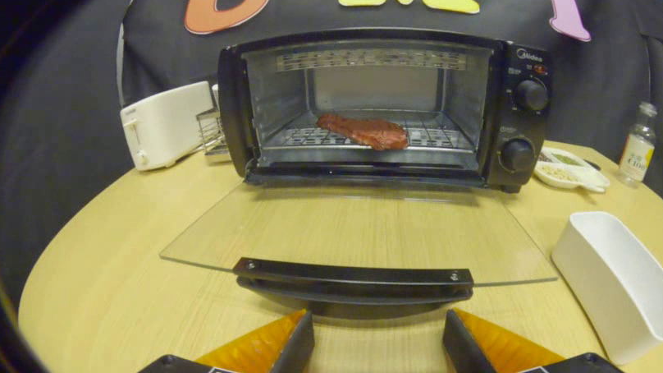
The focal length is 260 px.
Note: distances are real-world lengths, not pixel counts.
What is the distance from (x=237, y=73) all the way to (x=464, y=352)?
32.7 cm

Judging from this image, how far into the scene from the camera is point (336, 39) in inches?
8.63

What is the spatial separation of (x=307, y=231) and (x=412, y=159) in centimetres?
14.7

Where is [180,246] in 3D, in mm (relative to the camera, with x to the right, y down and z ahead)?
(-157, 62, 230)

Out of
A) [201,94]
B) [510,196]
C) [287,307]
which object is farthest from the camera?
[201,94]

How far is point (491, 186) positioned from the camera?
282 mm

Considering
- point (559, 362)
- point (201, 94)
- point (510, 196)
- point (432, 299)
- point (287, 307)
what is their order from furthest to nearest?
point (201, 94), point (510, 196), point (287, 307), point (432, 299), point (559, 362)

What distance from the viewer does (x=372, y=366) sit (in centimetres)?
11.2

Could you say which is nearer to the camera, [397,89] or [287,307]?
[287,307]

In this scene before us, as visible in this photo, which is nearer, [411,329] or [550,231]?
[411,329]

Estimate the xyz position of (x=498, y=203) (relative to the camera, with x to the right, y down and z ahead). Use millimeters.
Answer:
(191, 19, 261)

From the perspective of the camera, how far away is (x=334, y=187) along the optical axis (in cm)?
32.3

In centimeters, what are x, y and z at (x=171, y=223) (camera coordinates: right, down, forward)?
(-19.6, 4.3, 27.3)

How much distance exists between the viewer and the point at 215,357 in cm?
8.1

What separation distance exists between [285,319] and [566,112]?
2.824 ft

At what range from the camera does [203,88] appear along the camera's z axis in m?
0.523

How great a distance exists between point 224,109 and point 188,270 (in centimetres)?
19.4

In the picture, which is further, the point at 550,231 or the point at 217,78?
the point at 217,78

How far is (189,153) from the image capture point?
1.682ft

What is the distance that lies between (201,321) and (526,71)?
1.207 ft

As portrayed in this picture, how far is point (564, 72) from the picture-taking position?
45.0 cm

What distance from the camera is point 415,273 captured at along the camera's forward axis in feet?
0.413

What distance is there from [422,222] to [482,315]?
0.406ft
